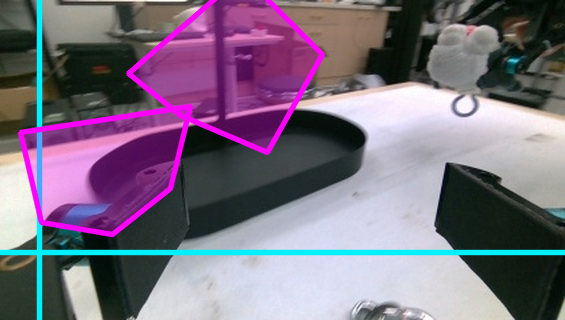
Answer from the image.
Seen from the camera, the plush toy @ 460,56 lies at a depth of 0.263 m.
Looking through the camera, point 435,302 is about 0.183 m away.
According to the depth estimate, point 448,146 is 0.396 m from the camera.
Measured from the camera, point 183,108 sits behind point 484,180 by 2.378 m.
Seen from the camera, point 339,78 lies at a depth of 3.409 m.
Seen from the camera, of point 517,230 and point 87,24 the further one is point 87,24.
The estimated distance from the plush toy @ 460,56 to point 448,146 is 0.166 m.
